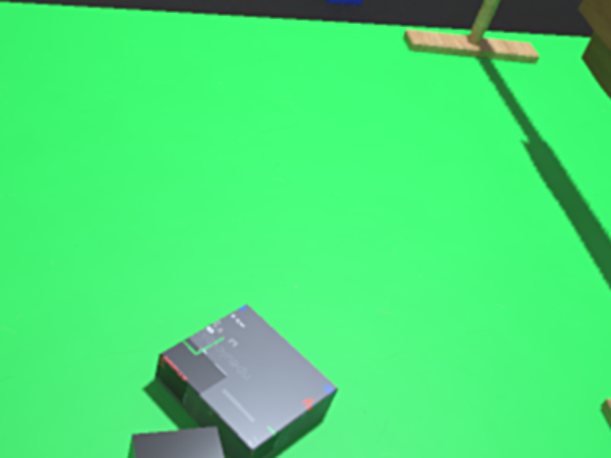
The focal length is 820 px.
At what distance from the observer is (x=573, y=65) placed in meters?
1.02

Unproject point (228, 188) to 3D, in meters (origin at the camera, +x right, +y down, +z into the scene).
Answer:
(-0.066, -0.034, 0.687)

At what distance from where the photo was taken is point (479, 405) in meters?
0.58

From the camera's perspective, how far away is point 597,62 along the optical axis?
2.571 ft

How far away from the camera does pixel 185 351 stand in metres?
0.51

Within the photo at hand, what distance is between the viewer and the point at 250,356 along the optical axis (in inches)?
20.67

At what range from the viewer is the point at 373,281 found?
647 millimetres

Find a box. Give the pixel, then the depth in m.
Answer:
(245, 386), 0.506 m

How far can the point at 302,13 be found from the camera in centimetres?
259.6

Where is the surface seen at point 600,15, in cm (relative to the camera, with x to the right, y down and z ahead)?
(25.3, -18.5, 74.0)

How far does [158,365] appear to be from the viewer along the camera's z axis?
1.686 ft
